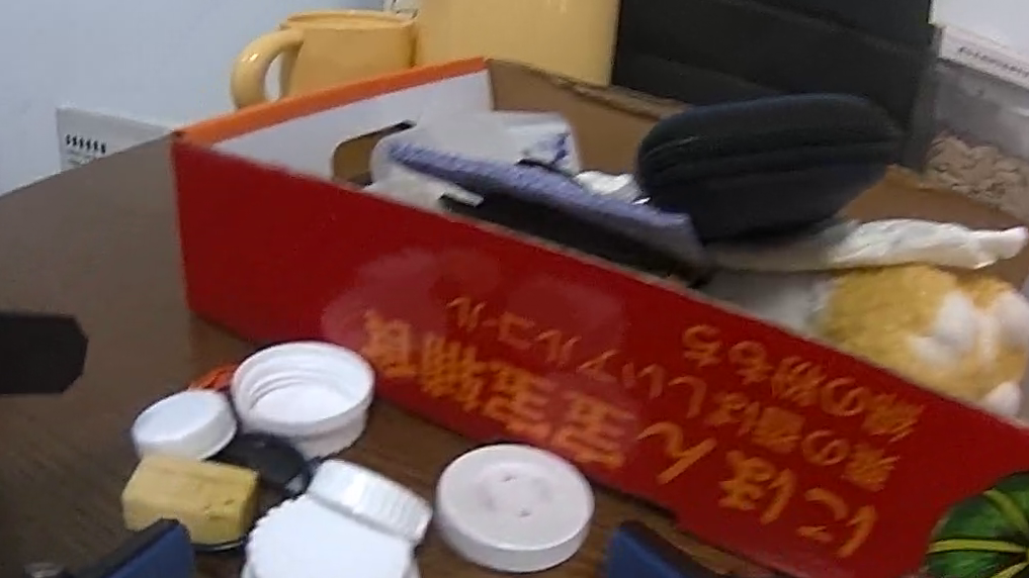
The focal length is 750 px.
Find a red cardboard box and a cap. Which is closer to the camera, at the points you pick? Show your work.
Red cardboard box: pixel (796, 456), depth ≈ 16.1 cm
Cap: pixel (510, 506), depth ≈ 19.0 cm
Depths: 16.1 < 19.0
Closer to the camera: red cardboard box
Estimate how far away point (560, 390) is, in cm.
19.4
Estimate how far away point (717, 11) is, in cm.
48.7
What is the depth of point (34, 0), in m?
1.11
